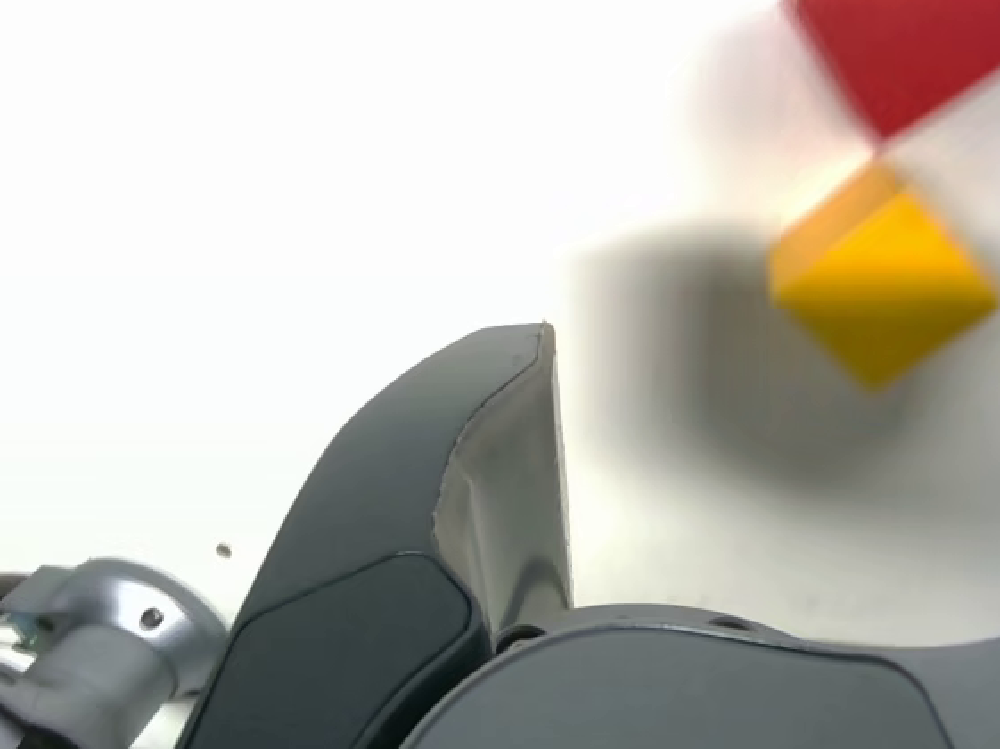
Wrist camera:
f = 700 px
Q1. check: width of the yellow cube at x=879, y=282 < 1.5 in? True or false?
A1. false

Q2. distance from the red cube at x=906, y=36 to the yellow cube at x=879, y=282 in inches?
A2. about 2.2 in

Q3. Distance of the red cube at x=906, y=36 from the lens in inches?
A3. about 5.7 in

